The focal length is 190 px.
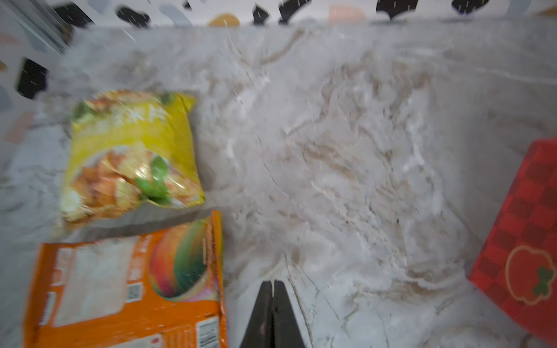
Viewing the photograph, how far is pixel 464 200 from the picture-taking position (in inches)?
7.44

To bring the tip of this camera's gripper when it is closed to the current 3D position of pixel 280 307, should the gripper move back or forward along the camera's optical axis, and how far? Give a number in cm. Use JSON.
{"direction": "back", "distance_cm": 2.1}

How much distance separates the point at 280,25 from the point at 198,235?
29.7 centimetres

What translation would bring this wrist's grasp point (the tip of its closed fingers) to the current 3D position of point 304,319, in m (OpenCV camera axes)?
(0.024, 0.058, 0.067)

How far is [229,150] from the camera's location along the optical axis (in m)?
0.217

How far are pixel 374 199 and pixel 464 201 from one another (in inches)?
3.35

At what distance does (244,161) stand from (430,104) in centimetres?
22.5

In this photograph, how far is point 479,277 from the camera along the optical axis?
0.158 meters

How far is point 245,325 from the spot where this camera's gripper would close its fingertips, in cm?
9.5

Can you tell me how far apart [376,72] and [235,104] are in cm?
18.2

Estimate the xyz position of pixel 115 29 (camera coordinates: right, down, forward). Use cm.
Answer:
(-23.5, -21.0, 28.8)

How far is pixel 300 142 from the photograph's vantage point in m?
0.218

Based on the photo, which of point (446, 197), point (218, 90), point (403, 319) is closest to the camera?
point (403, 319)

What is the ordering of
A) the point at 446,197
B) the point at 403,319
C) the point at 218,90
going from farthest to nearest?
the point at 218,90 → the point at 446,197 → the point at 403,319

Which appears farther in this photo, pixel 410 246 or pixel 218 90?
pixel 218 90

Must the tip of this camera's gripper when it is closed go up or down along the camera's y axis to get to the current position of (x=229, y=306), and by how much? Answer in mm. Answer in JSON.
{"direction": "down", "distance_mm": 51}

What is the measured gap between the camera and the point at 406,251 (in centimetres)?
17.7

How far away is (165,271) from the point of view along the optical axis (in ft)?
0.502

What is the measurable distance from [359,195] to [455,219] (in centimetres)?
8.9

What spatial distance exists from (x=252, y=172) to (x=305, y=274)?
0.106m

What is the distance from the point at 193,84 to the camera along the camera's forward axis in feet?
0.828

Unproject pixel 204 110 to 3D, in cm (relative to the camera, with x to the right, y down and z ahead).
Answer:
(-8.6, -8.0, 23.7)

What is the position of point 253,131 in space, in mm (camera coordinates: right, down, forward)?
(-25, -53, 225)

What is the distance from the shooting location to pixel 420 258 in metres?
0.174

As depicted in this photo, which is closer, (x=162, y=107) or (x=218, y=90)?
(x=162, y=107)

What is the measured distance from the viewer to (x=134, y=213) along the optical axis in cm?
19.9

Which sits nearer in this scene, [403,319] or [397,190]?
[403,319]
